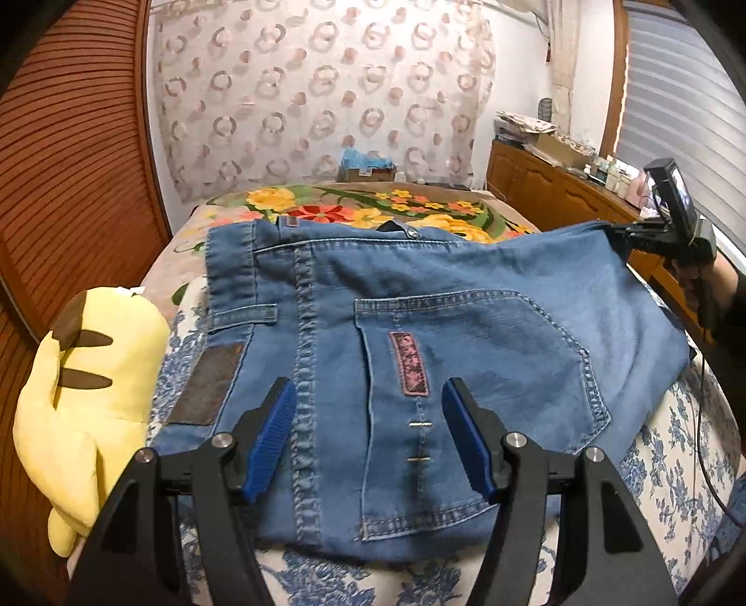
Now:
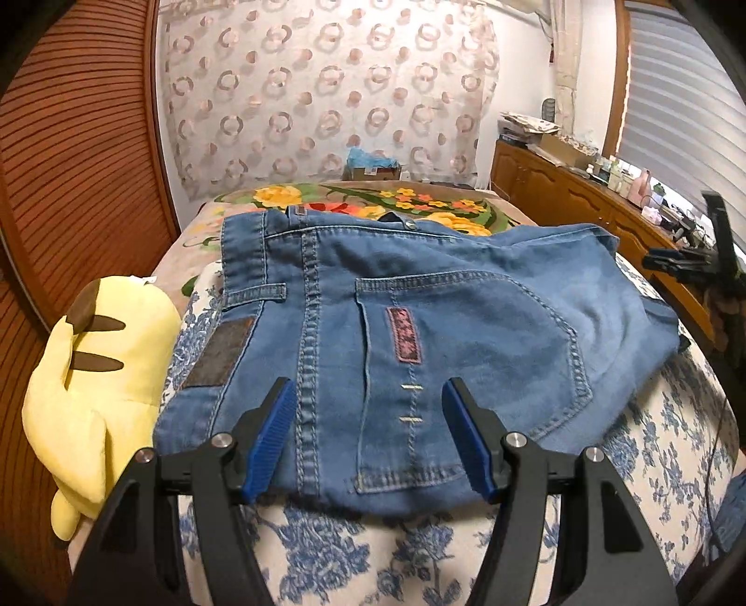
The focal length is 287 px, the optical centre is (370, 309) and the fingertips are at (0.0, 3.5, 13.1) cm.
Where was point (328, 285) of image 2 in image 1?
[323, 307]
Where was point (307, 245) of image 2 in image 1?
[300, 262]
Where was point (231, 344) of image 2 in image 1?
[219, 375]
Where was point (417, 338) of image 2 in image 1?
[424, 367]
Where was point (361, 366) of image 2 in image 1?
[363, 402]
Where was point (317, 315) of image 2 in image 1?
[312, 341]
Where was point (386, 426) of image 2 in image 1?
[392, 468]
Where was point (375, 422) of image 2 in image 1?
[380, 465]
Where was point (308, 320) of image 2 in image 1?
[303, 347]
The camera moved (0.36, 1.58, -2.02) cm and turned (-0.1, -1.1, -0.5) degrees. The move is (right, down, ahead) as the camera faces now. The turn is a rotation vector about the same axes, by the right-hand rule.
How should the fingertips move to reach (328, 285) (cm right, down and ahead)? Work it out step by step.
Same point in image 1: (323, 307)
Lens distortion: small
With the camera's turn undone = (323, 307) rotated by (0.1, 1.1, 0.5) degrees = (329, 306)
Shift in y = 306 - 285 = 21 px
Pixels from centre = 306 - 309 = -3 px
Depth = (focal length * move down - pixels from centre * move ahead) / shift = (287 * 1.58 - (-3) * (-2.02)) / 21 = (453.46 - 6.06) / 21 = 447.4 / 21 = 21.3 cm
Right of the camera = (x - centre x) * depth / focal length = (328 - 370) * 21.3 / 287 = -3.1 cm
Down from the camera = (y - centre y) * depth / focal length = (285 - 309) * 21.3 / 287 = -1.8 cm
Offset = (right, down, depth) - fingertips = (-3.1, -1.8, 21.3) - (0.0, 3.5, 13.1) = (-3.1, -5.3, 8.2) cm
Is that point where the fingertips would close? no
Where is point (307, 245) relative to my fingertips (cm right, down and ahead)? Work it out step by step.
Same point in image 1: (300, 262)
Lens distortion: small
With the camera's turn undone = (300, 262) rotated by (0.1, 1.1, 0.5) degrees = (306, 261)
Shift in y = 261 - 245 = 16 px
Pixels from centre = 261 - 309 = -48 px
Depth = (focal length * move down - pixels from centre * move ahead) / shift = (287 * 1.58 - (-48) * (-2.02)) / 16 = (453.46 - 96.96) / 16 = 356.5 / 16 = 22.3 cm
Right of the camera ≈ -5.1 cm
Down from the camera ≈ -5.1 cm
Offset = (right, down, depth) - fingertips = (-5.1, -5.1, 22.3) - (0.0, 3.5, 13.1) = (-5.1, -8.6, 9.2) cm
Is that point where the fingertips would close? no
